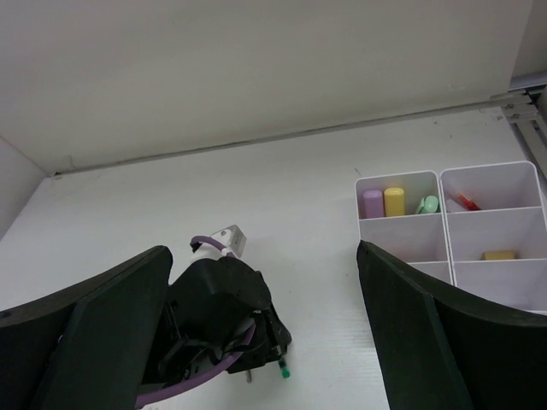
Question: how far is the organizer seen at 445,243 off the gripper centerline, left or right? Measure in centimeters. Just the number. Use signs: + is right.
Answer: 19.5

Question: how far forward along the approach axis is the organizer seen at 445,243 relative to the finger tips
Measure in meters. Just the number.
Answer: 0.126

